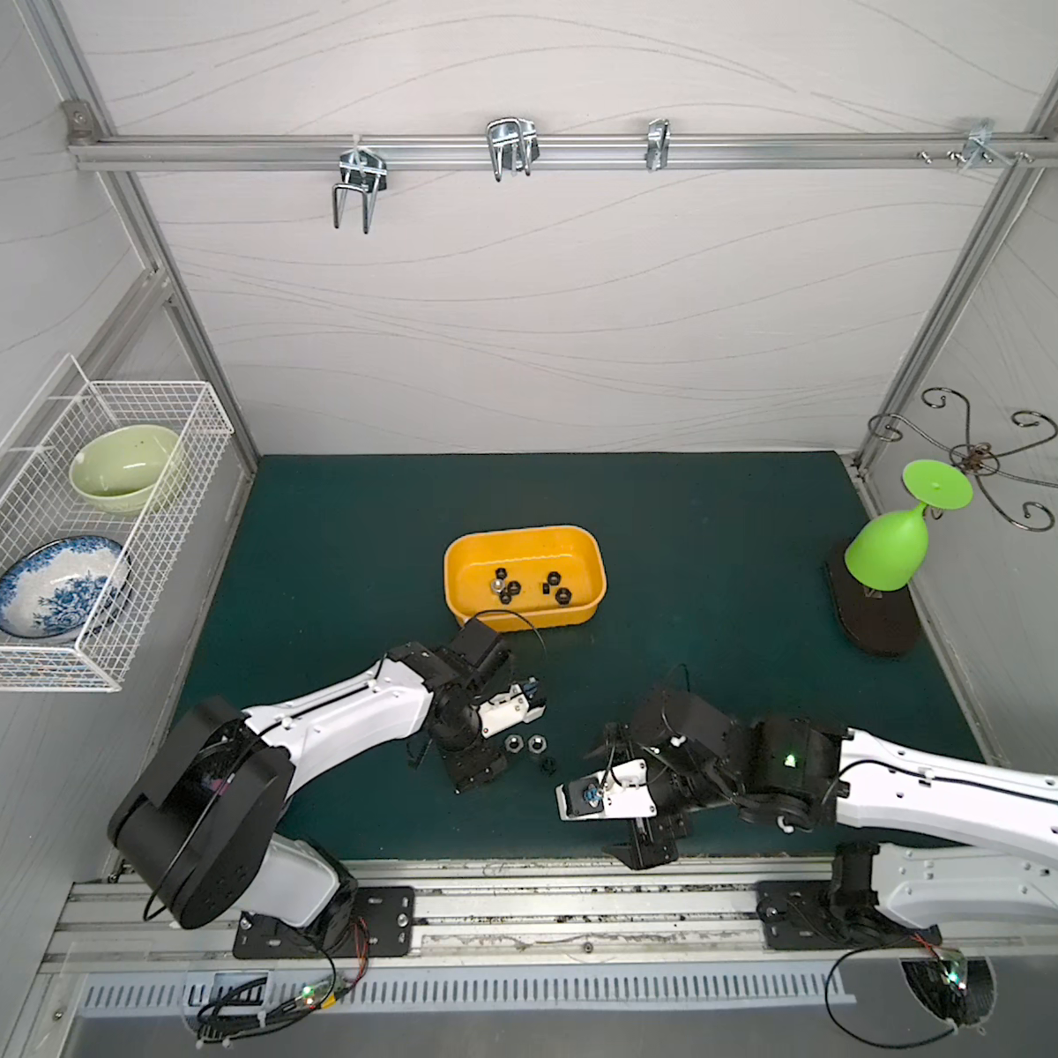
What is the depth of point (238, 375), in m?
1.11
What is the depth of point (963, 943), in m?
0.74
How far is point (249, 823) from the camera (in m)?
0.43
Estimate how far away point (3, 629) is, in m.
0.59
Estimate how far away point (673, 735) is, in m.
0.55
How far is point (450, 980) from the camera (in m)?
0.72
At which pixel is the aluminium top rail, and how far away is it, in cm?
(81, 149), 77.8 cm
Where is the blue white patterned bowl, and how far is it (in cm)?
(66, 588), 65.6 cm
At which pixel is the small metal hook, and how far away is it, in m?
(658, 143), 0.802 m
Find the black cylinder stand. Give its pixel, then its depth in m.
(885, 621), 1.001 m
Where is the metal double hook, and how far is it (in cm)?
(365, 168), 79.9 cm
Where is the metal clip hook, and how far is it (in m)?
(515, 152), 0.773 m
